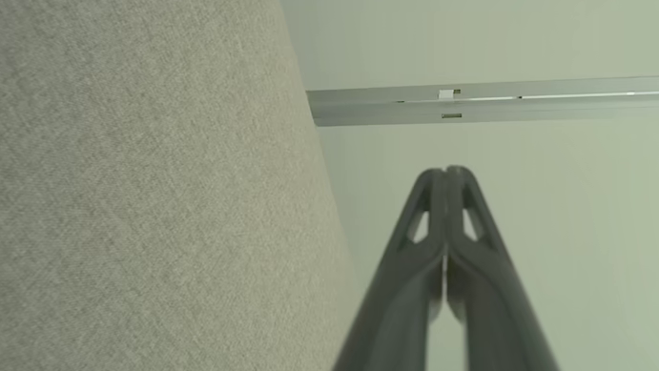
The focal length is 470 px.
camera depth of the spot at (593,222) ... 77 cm
camera depth of the spot at (539,72) ... 65 cm
camera depth of the spot at (278,336) ... 35 cm
camera depth of the spot at (571,80) ... 64 cm
camera depth of the spot at (395,52) ... 70 cm
camera depth of the spot at (269,301) ... 34 cm
